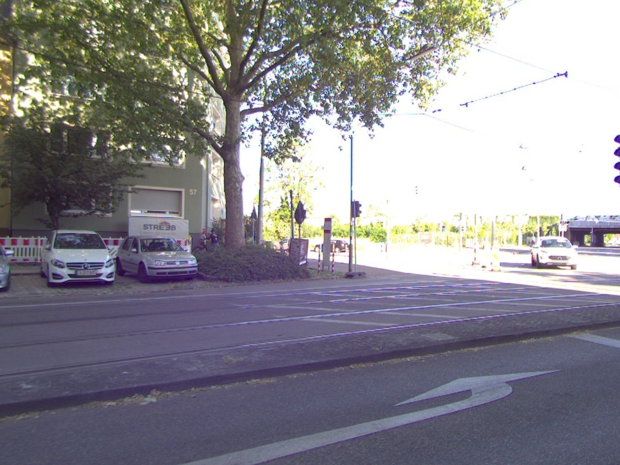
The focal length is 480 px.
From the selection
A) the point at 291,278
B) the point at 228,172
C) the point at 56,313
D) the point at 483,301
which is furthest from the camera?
the point at 228,172

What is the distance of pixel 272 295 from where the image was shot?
1069 cm

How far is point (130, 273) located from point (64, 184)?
759 centimetres

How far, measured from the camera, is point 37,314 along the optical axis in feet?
25.5

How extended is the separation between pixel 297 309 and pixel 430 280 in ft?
23.5

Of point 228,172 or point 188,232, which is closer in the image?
point 228,172

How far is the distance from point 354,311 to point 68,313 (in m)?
4.88

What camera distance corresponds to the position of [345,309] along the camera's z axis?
8.91 meters

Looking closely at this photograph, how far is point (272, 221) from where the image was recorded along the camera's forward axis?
64715 mm

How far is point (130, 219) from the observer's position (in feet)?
83.4

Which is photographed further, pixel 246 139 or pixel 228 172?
pixel 246 139

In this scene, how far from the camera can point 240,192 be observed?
1856 cm

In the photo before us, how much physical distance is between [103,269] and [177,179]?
582 inches

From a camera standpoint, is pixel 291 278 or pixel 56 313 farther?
pixel 291 278

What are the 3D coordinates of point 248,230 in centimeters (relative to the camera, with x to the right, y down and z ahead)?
(-417, -17, 3246)

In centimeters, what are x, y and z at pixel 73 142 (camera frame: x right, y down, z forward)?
(-1097, -401, 2201)

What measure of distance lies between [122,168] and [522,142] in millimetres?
23786

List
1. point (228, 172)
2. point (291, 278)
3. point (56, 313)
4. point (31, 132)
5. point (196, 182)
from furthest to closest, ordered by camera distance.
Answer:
point (196, 182) → point (31, 132) → point (228, 172) → point (291, 278) → point (56, 313)

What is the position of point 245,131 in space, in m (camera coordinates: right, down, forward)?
(-2.52, -3.78, 18.50)

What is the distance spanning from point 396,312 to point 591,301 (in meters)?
4.99

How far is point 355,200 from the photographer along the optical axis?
18696mm

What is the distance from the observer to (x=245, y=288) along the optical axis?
12.3 metres

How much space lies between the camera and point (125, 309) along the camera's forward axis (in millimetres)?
8433
